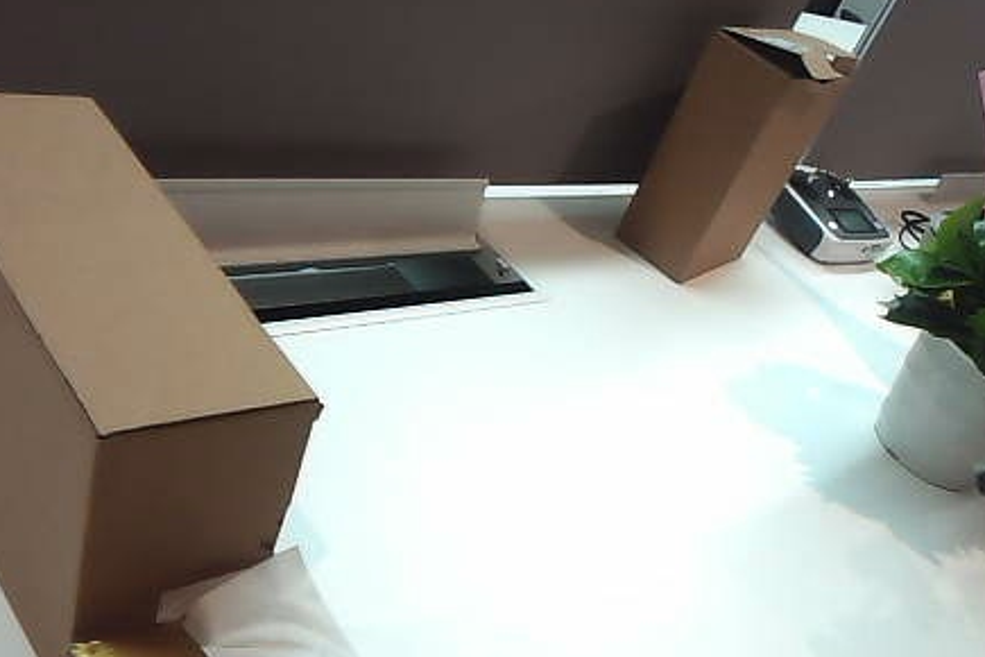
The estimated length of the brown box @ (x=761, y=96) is 265 mm.
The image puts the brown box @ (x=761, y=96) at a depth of 989 mm.
